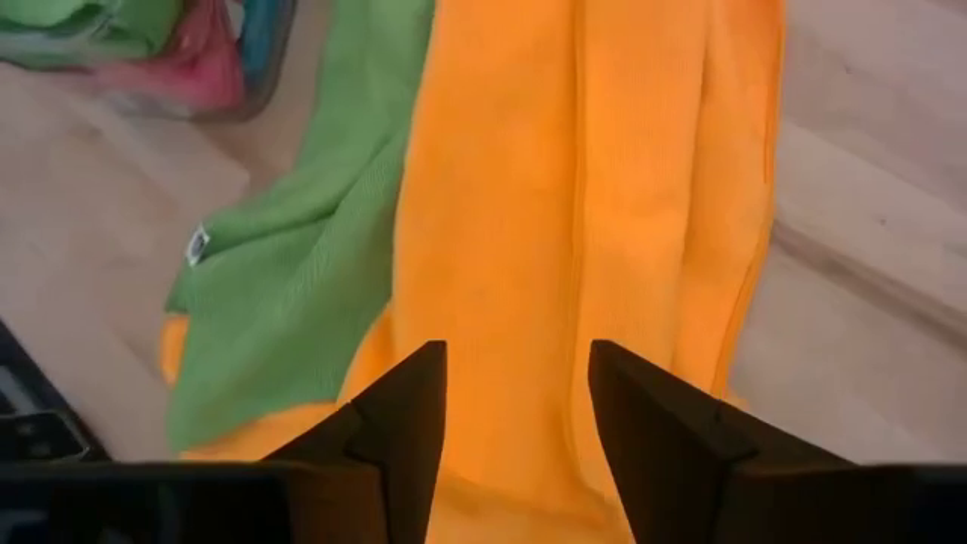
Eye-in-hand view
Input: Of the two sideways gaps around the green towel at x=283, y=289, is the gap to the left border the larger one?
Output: No.
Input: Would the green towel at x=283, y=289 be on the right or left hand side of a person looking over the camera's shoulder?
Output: Left.
